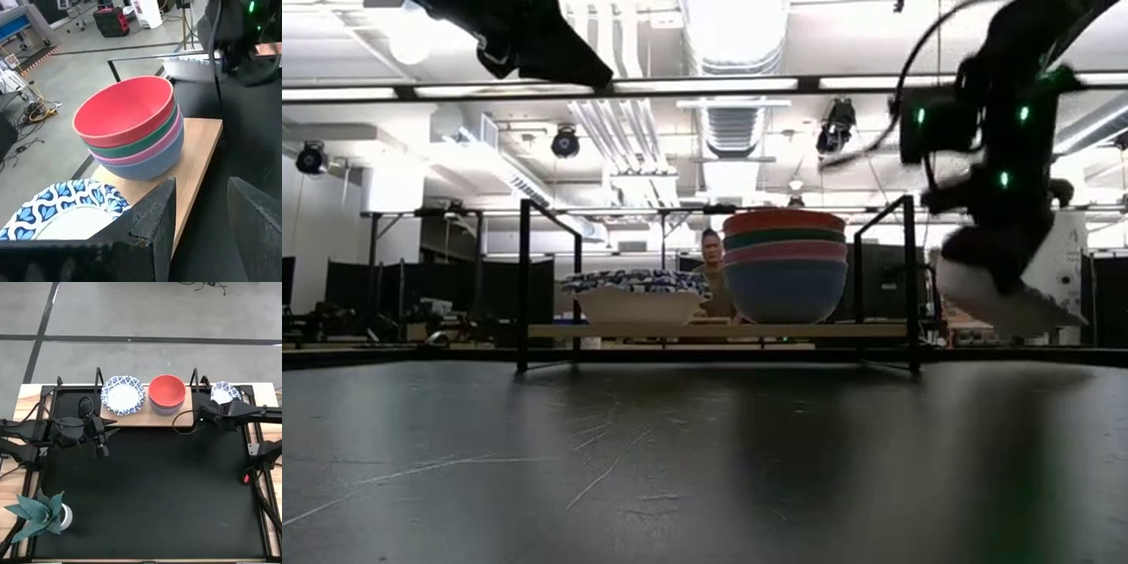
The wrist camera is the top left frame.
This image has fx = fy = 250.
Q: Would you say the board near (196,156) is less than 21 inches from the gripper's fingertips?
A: yes
